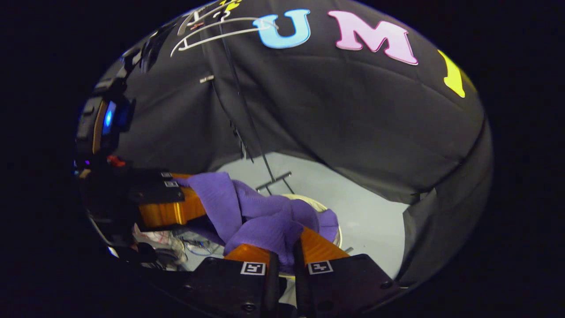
The z-distance from the camera to the thin black rack pole at (264, 158) is 32.7 inches.
The z-distance from the camera to the spot at (379, 155) is 27.3 inches.
The z-distance from the camera to the spot at (271, 188) is 42.9 inches.
The z-distance from the camera to the spot at (264, 136) is 43.7 inches.
The z-distance from the camera to the spot at (348, 166) is 36.6 inches.
